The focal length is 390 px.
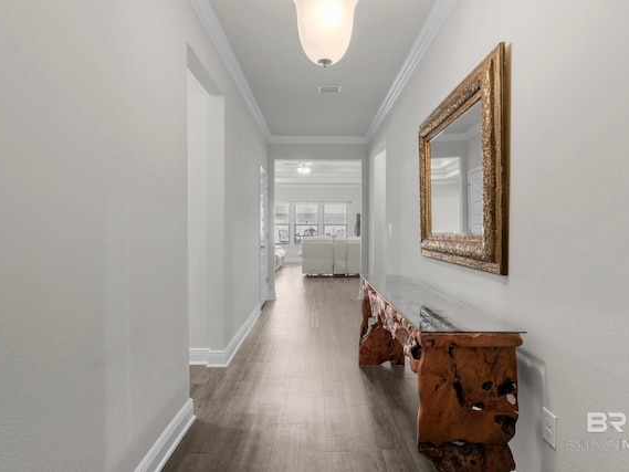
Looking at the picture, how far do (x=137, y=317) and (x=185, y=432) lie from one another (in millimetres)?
873

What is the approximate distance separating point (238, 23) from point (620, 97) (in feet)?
7.82

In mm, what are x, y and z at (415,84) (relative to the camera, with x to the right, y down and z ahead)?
(836, -1256, 3175)

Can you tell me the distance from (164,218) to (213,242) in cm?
121

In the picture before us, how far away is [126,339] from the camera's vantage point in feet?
4.97

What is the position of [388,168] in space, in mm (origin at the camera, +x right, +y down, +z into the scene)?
(846, -768, 4367)

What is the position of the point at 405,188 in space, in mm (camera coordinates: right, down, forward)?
(852, -446, 3595)

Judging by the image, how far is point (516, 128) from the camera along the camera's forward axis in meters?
1.59

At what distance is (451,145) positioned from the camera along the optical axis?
2.31 metres

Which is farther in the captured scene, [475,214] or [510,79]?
[475,214]

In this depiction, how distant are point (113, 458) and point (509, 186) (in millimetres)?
1891

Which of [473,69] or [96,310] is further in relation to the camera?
[473,69]

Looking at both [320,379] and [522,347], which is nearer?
[522,347]

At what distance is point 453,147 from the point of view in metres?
2.28

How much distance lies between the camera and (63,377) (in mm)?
1137

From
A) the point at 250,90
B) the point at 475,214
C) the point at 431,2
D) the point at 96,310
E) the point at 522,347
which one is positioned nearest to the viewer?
the point at 96,310

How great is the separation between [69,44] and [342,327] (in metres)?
3.65

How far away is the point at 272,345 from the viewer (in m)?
3.64

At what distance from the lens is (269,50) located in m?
3.06

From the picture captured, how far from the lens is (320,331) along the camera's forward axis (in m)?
4.13

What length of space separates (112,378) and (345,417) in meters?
1.36

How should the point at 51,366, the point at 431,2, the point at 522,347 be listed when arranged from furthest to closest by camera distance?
the point at 431,2 → the point at 522,347 → the point at 51,366

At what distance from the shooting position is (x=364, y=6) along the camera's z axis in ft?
8.06
